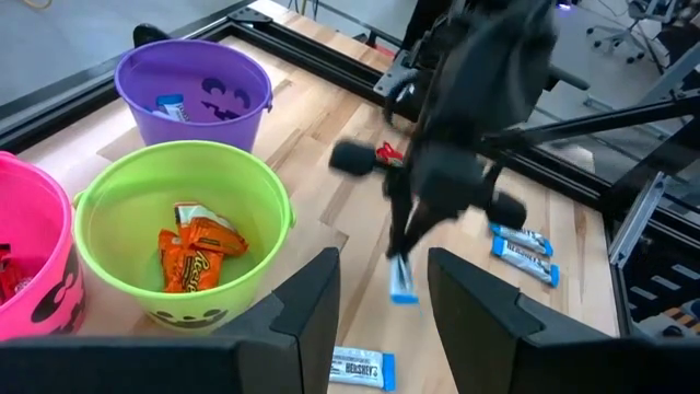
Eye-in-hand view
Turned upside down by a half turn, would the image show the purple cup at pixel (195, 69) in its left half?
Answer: no
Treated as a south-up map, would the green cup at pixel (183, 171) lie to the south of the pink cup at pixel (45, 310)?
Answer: yes
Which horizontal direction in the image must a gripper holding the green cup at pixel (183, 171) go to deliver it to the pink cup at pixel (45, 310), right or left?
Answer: left
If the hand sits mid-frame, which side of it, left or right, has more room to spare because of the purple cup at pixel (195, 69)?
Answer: right
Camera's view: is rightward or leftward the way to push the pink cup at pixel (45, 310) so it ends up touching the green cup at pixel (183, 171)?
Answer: rightward
